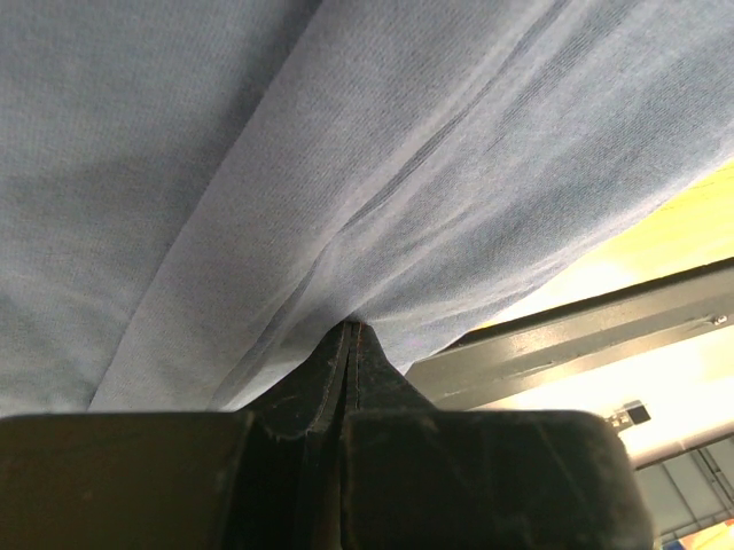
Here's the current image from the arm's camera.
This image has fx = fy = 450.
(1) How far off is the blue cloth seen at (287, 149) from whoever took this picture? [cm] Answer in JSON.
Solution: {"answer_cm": 9.0}
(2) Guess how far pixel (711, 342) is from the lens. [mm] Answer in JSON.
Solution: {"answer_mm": 391}
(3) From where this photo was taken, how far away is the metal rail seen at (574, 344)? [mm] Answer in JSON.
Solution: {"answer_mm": 264}
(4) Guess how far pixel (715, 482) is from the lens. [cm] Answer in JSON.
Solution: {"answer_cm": 173.9}
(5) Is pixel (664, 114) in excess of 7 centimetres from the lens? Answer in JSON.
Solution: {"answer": true}
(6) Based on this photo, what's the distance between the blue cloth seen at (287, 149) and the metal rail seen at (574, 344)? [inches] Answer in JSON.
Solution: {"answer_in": 9.1}
